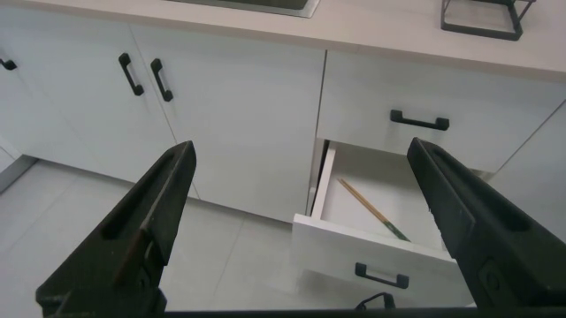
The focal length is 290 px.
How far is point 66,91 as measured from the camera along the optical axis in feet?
2.571

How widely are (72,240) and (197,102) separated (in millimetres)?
830

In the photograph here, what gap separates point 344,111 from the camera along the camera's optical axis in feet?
1.938

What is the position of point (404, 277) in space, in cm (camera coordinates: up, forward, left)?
(-23.5, 56.8, -24.6)

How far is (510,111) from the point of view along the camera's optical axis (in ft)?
1.618

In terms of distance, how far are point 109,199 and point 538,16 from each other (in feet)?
4.611

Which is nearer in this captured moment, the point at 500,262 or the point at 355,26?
the point at 500,262

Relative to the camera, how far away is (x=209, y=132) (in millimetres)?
751

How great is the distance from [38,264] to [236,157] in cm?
85.5

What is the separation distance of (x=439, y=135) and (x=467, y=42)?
0.174 meters

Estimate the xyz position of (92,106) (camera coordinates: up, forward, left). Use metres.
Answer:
(0.144, 0.804, 0.518)

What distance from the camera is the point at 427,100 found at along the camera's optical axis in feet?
1.705

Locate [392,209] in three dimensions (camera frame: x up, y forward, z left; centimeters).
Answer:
(-13.1, 74.5, -28.8)

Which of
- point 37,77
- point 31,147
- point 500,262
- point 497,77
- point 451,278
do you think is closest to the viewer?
point 500,262

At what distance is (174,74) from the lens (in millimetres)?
634

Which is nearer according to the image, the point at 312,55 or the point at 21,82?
the point at 312,55

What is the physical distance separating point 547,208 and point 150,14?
924 mm

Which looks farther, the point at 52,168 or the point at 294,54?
the point at 52,168

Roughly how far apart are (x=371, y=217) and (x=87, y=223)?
1.047 meters

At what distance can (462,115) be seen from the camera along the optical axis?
52.4 centimetres

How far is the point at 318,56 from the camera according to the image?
0.514 m

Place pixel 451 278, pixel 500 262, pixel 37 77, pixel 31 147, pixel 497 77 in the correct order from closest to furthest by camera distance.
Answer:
pixel 500 262
pixel 497 77
pixel 451 278
pixel 37 77
pixel 31 147

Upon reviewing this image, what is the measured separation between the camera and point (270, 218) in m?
1.122
